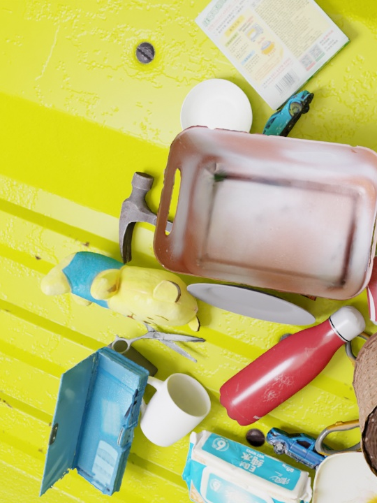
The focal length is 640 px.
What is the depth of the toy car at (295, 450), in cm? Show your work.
Edges: (267, 433), (325, 457)
Physical span across the line of sight: about 9.3 cm
Apparent span = sqrt((325 - 267)^2 + (457 - 433)^2) = 63 px
Distance = focal length * physical span / apparent span = 640 * 9.3 / 63 = 94.5 cm
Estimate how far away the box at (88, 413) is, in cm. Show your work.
Edges: (146, 369), (40, 494)
Physical span across the line of sight: about 24.2 cm
Apparent span = sqrt((146 - 40)^2 + (494 - 369)^2) = 164 px
Distance = focal length * physical span / apparent span = 640 * 24.2 / 164 = 94.4 cm
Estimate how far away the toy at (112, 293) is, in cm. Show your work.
Edges: (42, 278), (199, 320)
Physical span across the line of sight: about 23.5 cm
Apparent span = sqrt((199 - 42)^2 + (320 - 278)^2) = 163 px
Distance = focal length * physical span / apparent span = 640 * 23.5 / 163 = 92.3 cm
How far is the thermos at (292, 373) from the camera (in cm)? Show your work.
Edges: (226, 411), (361, 313)
Physical span across the line of sight: about 23.7 cm
Apparent span = sqrt((361 - 226)^2 + (411 - 313)^2) = 167 px
Distance = focal length * physical span / apparent span = 640 * 23.7 / 167 = 90.8 cm
